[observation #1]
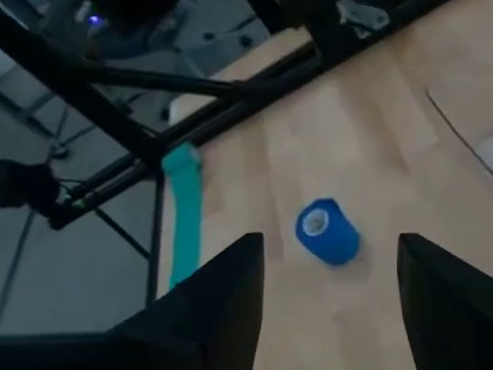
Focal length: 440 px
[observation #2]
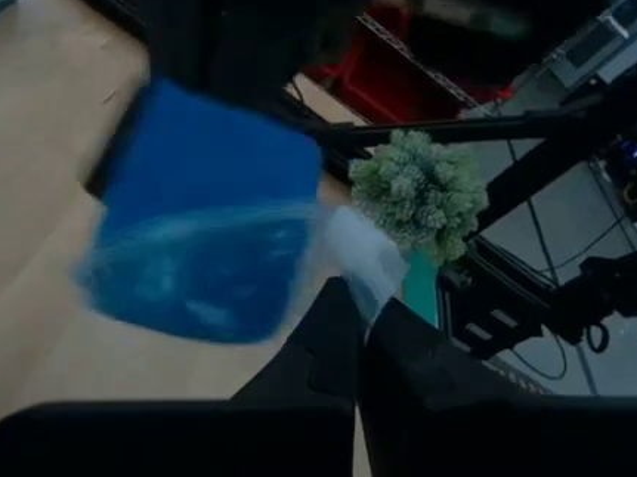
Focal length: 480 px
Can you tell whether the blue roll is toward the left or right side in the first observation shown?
Right
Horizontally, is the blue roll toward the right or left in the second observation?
Left
